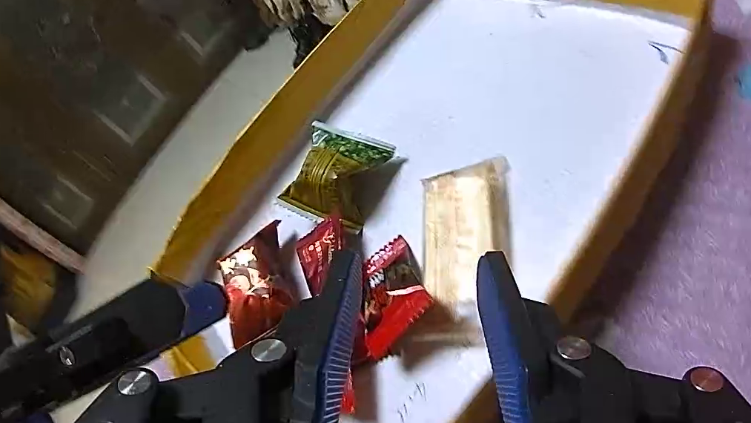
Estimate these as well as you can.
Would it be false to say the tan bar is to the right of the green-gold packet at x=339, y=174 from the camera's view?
No.
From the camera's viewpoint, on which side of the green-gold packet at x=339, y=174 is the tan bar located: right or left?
Right.
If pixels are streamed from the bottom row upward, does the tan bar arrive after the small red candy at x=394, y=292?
Yes.
